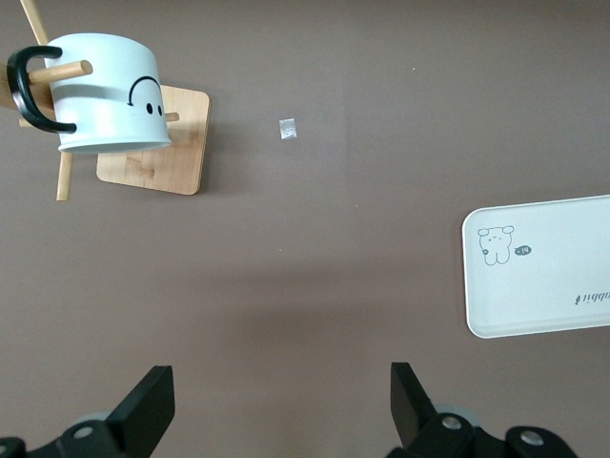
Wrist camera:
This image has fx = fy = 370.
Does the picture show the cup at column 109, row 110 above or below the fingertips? Above
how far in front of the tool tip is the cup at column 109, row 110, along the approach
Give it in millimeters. About 147 mm
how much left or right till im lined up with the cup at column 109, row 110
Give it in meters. 0.152 m to the left
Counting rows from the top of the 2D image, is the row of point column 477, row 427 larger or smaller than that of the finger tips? Larger
